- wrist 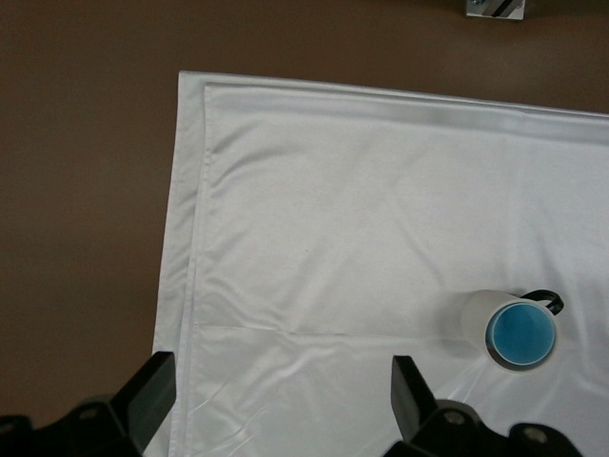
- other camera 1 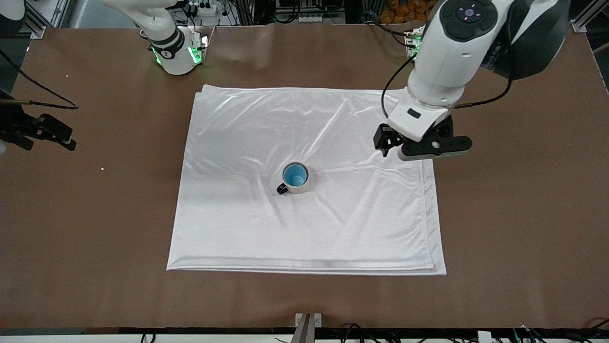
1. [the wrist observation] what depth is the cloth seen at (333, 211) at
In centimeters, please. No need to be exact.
54
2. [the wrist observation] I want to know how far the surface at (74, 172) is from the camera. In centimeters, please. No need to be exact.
55
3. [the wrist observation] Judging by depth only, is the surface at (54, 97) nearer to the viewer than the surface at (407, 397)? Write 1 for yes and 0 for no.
0
